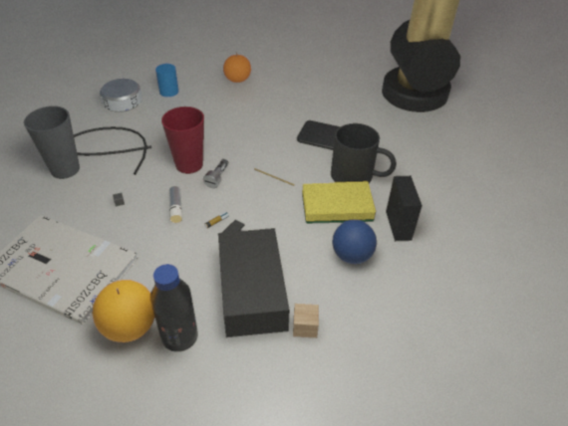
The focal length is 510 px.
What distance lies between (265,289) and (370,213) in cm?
24.5

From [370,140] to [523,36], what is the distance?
2.255ft

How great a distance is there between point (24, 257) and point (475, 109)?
0.91 metres

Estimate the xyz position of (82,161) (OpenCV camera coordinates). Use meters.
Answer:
(-0.382, -0.097, 0.953)

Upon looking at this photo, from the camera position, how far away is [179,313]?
62.2 centimetres

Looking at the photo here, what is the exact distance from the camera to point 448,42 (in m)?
1.00

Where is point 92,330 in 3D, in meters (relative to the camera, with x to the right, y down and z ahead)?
(-0.266, 0.164, 0.699)

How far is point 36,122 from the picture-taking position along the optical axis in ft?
2.88

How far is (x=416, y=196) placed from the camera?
786 millimetres

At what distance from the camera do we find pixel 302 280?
30.35 inches

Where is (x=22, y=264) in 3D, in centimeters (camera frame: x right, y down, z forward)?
(-39.9, 7.8, 76.2)

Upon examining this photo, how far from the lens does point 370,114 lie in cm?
107.5

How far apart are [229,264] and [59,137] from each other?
38.6 centimetres

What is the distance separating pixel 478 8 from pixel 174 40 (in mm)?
831

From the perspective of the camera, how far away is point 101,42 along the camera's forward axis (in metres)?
1.28

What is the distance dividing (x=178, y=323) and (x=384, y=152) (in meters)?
0.45

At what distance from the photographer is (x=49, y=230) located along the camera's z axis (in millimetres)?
812

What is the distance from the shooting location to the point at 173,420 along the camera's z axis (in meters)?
0.62
